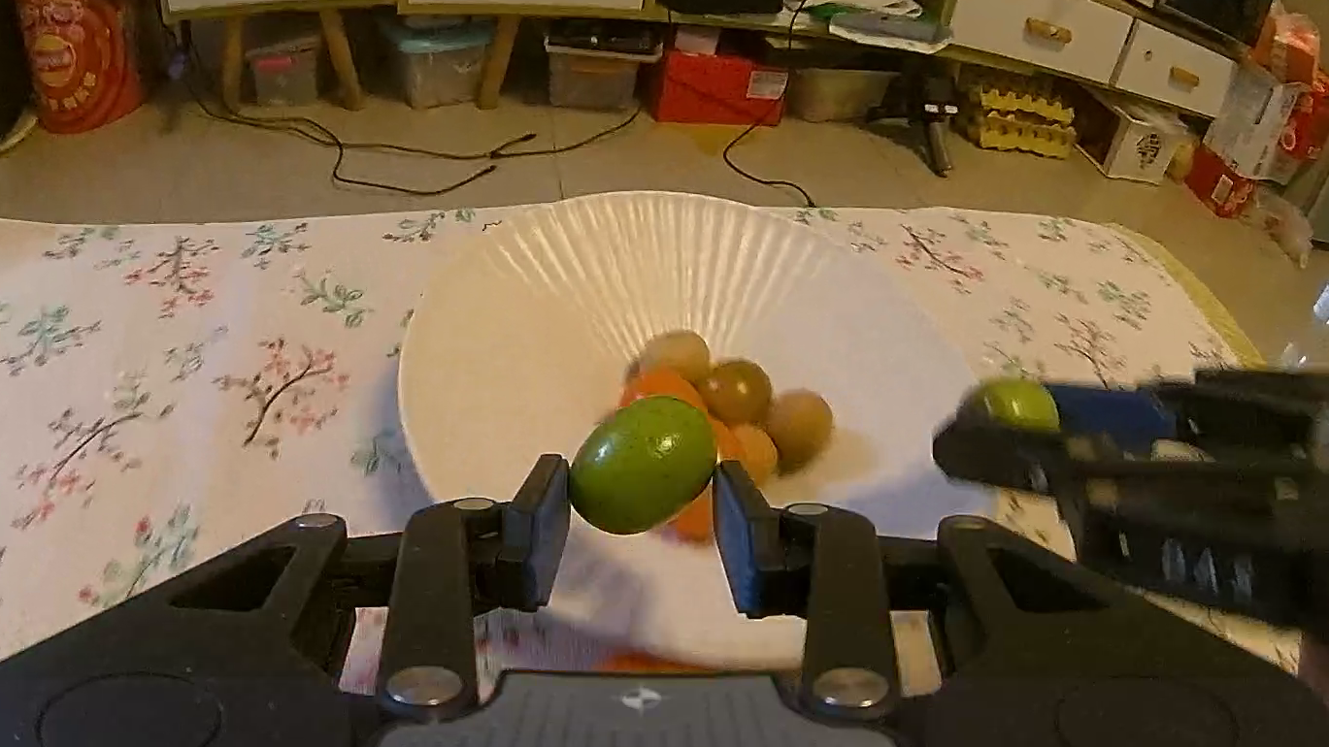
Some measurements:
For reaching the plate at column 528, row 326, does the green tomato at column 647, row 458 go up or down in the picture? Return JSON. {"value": "up"}
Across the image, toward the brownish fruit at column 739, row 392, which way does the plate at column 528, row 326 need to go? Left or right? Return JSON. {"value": "right"}
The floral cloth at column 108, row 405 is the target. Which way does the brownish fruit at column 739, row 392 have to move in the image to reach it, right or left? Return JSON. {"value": "left"}
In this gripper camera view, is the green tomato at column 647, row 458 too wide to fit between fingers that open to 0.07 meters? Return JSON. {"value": false}
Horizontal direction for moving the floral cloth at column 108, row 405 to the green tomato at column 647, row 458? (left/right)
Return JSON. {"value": "right"}
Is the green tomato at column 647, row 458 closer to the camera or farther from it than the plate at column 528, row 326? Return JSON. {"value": "closer"}
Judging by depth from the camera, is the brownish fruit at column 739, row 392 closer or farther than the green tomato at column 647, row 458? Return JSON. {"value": "farther"}
